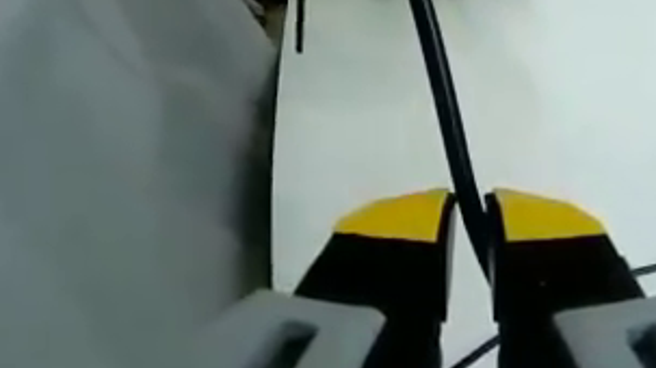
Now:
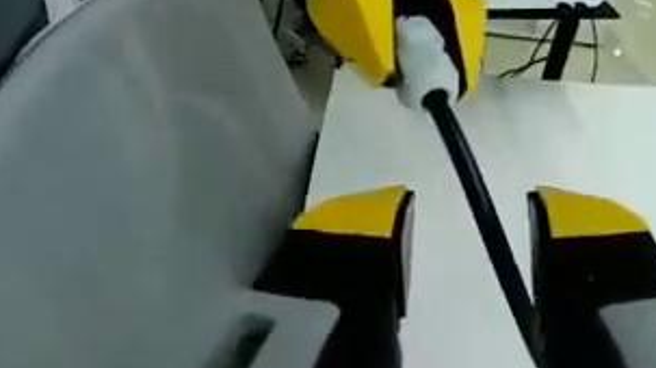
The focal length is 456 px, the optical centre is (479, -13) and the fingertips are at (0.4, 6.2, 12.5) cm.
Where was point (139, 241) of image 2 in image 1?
[116, 182]
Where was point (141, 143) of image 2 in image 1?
[106, 84]
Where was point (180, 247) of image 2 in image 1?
[157, 185]
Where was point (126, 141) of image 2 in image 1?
[93, 80]
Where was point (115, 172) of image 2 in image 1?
[86, 111]
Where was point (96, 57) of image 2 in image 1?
out of view
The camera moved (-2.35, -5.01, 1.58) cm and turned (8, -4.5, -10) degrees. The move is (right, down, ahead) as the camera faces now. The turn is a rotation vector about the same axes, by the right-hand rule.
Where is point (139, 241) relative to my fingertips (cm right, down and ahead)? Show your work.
In image 1: (116, 182)
Lens distortion: too large to triangulate
Depth by eye ≈ 19.7 cm
Right of the camera ≈ -21.8 cm
Down from the camera ≈ 16.3 cm
From the fingertips = (right, down, depth) - fingertips = (-21.8, 16.3, 19.7) - (0.4, 6.2, 12.5) = (-22.2, 10.1, 7.2) cm
Between the fingers? no
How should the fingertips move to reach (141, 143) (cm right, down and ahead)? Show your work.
In image 1: (106, 84)
Lens distortion: too large to triangulate
Depth by eye ≈ 22.9 cm
Right of the camera ≈ -22.5 cm
Down from the camera ≈ 10.4 cm
From the fingertips = (right, down, depth) - fingertips = (-22.5, 10.4, 22.9) - (0.4, 6.2, 12.5) = (-22.9, 4.2, 10.4) cm
Between the fingers? no
